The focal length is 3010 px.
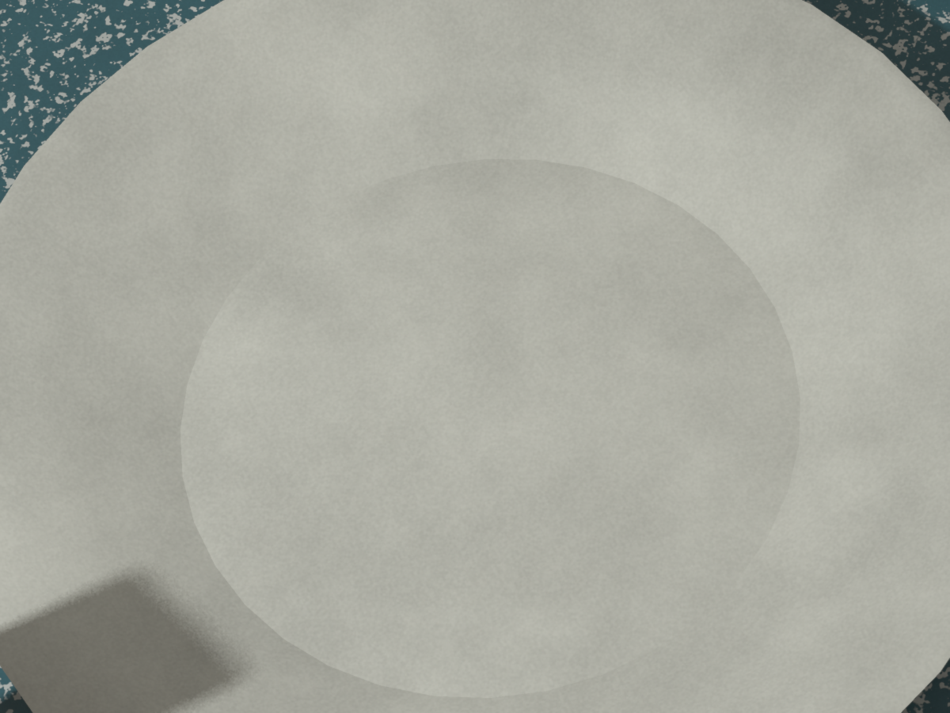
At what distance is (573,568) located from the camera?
1.965ft

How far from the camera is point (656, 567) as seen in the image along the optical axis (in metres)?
0.597

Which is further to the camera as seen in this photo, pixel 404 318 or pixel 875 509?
pixel 404 318

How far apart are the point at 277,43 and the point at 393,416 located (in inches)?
3.61

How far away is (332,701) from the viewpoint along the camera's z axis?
586 millimetres

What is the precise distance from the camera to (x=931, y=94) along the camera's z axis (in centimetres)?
65.5

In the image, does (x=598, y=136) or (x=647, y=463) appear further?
(x=598, y=136)

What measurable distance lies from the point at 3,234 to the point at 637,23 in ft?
0.470

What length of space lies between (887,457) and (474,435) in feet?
0.276

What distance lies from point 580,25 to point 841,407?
0.351 feet

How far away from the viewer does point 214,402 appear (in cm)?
62.7

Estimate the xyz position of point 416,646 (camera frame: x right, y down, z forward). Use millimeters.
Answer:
(-11, 57, 593)

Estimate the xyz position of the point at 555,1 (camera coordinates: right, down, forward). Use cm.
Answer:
(1.8, -7.7, 65.6)

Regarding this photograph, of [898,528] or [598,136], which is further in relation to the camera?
[598,136]

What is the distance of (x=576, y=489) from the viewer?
608mm

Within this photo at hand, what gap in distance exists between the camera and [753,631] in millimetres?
584

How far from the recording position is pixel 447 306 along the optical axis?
63.4 cm

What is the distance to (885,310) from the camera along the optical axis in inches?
24.19

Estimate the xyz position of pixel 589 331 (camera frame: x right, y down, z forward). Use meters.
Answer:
(0.024, -0.005, 0.627)

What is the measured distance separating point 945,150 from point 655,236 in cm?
6.4

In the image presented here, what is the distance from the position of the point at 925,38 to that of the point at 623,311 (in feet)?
0.320
